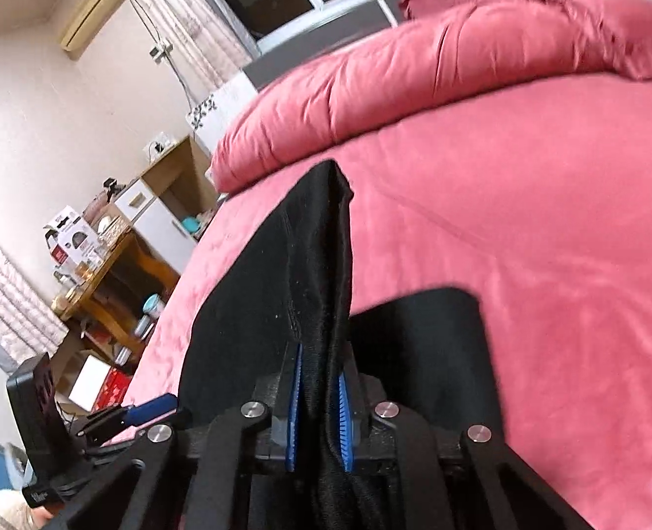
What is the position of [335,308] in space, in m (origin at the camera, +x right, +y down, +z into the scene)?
(0.004, 0.017, 0.120)

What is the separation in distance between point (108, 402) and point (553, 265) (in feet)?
4.94

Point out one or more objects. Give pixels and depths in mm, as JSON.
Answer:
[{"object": "pants", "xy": [319, 271], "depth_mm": 131}]

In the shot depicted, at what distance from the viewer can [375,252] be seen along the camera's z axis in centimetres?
35.2

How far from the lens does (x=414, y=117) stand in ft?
2.00

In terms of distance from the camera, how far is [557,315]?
0.620ft

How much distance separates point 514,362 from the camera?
0.19 metres

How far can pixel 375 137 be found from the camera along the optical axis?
2.071 ft

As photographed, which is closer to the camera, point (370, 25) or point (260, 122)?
point (260, 122)

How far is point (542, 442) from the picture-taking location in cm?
13.7

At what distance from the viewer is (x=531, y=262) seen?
23.2 cm

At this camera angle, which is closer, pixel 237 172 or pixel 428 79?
pixel 428 79

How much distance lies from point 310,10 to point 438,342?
2182 mm

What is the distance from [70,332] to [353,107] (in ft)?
5.48

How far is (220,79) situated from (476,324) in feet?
6.90

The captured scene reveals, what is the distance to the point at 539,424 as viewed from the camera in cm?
14.8

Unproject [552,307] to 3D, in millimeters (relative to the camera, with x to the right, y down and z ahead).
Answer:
(185, 34, 196)

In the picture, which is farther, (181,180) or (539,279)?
(181,180)
